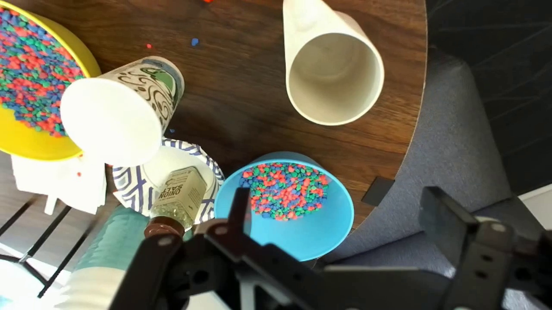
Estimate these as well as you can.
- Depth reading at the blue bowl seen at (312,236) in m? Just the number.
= 0.450
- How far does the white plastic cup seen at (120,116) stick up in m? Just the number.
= 0.114
